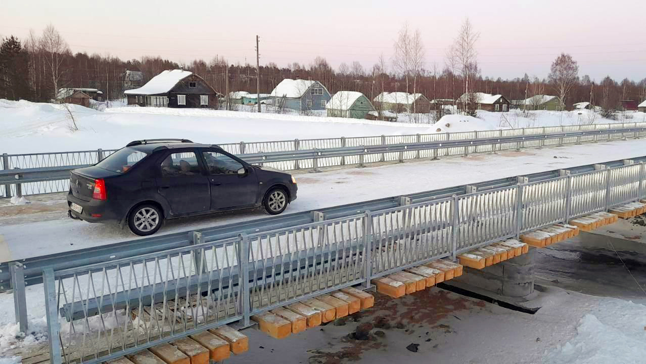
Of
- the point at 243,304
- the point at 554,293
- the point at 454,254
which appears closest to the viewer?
the point at 243,304

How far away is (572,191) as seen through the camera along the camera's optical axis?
11.2 meters

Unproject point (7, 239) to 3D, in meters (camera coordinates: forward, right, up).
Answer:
(9.27, -5.78, -1.05)

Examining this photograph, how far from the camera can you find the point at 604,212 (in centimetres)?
1242

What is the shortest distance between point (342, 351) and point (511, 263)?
515cm

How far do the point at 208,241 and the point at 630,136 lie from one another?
3892 cm

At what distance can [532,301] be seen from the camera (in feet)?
42.8

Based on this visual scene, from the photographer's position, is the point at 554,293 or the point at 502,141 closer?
the point at 554,293

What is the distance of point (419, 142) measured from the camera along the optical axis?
2216cm

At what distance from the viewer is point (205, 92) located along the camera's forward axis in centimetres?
7588

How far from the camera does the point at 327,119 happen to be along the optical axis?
155ft

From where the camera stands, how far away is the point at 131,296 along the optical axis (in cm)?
539

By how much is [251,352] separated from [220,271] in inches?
201

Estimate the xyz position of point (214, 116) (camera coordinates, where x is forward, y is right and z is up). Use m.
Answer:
(50.16, -10.73, 6.48)

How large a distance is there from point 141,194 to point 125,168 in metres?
0.61

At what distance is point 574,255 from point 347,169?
29.6ft

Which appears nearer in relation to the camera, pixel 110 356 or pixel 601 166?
pixel 110 356

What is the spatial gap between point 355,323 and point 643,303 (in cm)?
828

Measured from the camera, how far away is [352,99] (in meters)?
64.8

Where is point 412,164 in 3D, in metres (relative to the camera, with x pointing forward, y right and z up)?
(21.03, 3.72, 0.74)

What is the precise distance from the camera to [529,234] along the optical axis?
1020 centimetres

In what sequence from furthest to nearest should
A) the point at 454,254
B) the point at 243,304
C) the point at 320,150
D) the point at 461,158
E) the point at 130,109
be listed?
the point at 130,109
the point at 461,158
the point at 320,150
the point at 454,254
the point at 243,304

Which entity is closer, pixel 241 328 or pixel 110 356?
pixel 110 356
